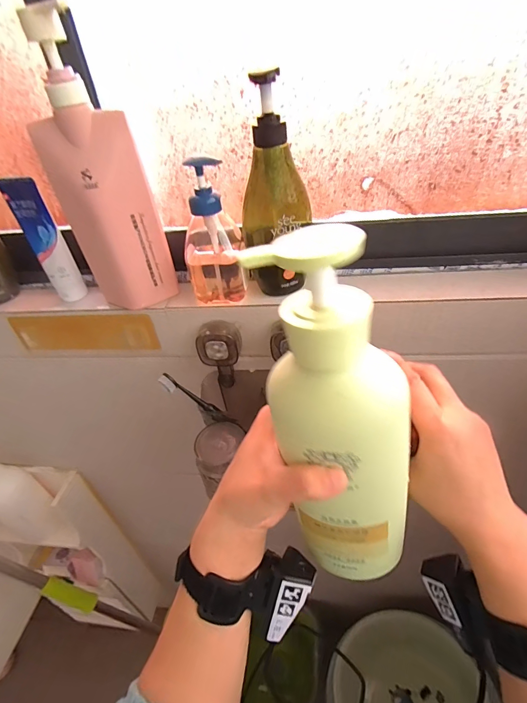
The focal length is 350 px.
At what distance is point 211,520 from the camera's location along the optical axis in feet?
0.857

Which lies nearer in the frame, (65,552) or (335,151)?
(335,151)

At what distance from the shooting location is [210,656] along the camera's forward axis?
0.265 meters

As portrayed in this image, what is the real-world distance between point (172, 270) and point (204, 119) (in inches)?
6.98

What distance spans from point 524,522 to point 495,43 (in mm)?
414

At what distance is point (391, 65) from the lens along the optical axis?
1.121 feet

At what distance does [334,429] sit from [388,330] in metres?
0.282

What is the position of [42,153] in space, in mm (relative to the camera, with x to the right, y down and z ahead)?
(-226, -202, 356)

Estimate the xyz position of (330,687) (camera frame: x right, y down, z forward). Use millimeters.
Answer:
(158, 786, 815)

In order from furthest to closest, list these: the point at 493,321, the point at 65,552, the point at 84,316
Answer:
the point at 65,552, the point at 84,316, the point at 493,321

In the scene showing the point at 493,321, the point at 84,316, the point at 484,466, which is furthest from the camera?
the point at 84,316

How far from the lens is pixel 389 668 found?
2.831 feet

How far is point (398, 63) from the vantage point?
0.340m

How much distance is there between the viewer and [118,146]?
35.9 centimetres

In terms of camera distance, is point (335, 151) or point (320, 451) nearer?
point (320, 451)

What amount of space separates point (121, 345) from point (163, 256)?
15.3 centimetres

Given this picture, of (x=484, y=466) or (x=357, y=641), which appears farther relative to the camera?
(x=357, y=641)

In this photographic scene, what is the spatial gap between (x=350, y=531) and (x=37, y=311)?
0.482 metres

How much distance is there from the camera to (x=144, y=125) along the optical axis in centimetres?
39.7

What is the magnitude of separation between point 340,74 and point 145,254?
11.13 inches

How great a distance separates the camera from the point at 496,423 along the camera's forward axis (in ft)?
2.037

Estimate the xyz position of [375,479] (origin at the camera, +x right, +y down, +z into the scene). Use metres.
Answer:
(0.072, 0.082, 0.223)

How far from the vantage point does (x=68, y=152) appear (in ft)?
1.144
